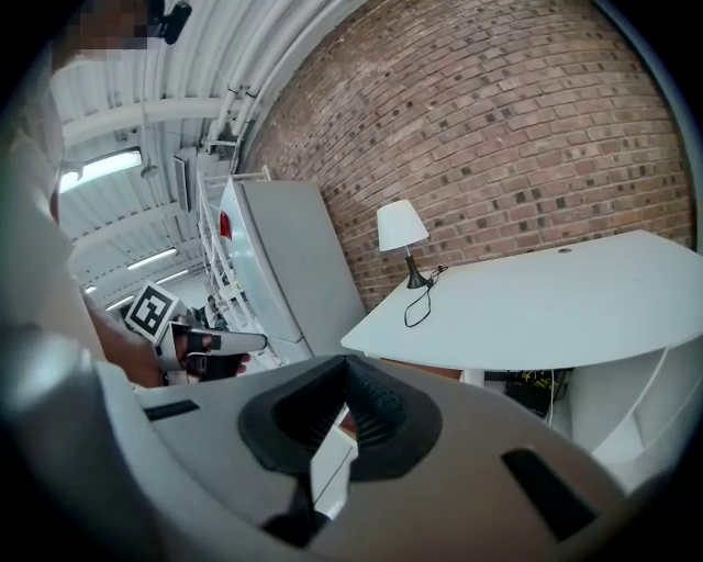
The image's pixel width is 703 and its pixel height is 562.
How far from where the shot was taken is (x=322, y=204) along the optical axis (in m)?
1.03

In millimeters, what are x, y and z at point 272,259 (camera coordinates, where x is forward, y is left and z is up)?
(741, 363, 83)

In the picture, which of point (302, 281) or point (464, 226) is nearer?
point (464, 226)

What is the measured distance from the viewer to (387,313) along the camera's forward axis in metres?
0.58

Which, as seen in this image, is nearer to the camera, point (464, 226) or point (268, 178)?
point (464, 226)

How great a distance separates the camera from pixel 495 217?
55.8 centimetres

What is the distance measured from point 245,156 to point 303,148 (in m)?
1.27

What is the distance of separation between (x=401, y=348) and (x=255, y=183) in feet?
3.11

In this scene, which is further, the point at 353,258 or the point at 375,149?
the point at 353,258

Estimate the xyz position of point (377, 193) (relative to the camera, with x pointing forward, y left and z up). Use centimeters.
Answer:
(87.2, -15.4, 47.1)

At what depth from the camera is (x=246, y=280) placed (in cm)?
89.2

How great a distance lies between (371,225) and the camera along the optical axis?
97.2cm

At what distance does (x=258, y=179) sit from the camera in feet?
4.35

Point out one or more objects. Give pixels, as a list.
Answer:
- desk (549, 302)

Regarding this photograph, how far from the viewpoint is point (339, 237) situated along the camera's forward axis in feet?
3.82

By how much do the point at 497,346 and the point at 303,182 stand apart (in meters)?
1.16

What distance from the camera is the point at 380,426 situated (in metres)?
0.07

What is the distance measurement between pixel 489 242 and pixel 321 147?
116.0cm
